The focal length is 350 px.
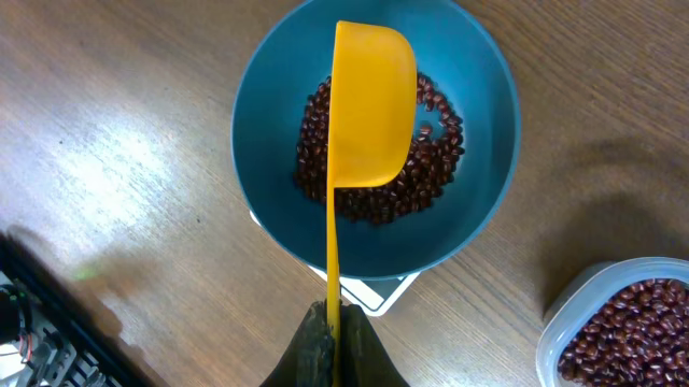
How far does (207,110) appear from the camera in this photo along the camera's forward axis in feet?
1.131

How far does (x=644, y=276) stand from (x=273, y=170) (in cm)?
23.3

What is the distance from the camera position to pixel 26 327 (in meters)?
0.401

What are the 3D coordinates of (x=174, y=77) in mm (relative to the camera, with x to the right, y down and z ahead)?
(-169, -117, 352)

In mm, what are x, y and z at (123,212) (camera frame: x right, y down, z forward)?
(-244, 22, 388)

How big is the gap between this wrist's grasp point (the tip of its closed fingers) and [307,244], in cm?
13.5

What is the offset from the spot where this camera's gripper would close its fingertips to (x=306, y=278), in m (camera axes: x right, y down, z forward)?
(-0.033, 0.047, 0.237)

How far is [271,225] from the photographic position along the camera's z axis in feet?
0.754

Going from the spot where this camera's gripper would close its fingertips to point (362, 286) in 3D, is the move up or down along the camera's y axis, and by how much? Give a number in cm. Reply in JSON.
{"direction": "down", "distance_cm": 4.6}

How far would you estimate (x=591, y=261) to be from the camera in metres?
0.263

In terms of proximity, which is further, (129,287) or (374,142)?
(129,287)

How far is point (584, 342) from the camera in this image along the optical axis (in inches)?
8.95

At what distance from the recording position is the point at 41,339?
1.321 feet

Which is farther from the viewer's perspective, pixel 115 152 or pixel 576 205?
pixel 115 152

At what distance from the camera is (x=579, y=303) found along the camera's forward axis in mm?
205

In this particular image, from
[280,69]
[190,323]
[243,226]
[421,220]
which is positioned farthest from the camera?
[190,323]

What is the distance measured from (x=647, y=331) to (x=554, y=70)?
0.617 feet

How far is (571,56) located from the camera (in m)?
0.254

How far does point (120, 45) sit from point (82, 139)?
116 millimetres

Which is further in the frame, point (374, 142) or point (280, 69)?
point (280, 69)

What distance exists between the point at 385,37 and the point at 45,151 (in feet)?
1.540

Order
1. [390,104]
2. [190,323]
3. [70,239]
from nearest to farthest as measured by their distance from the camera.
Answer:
[390,104] < [190,323] < [70,239]

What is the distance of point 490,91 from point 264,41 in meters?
0.140

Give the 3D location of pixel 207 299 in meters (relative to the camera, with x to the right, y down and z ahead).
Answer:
(-0.141, 0.113, 0.367)

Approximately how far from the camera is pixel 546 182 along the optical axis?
267mm

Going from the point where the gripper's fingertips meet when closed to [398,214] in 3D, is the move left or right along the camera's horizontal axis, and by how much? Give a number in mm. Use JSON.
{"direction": "right", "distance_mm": 43}

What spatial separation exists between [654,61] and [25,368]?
685mm
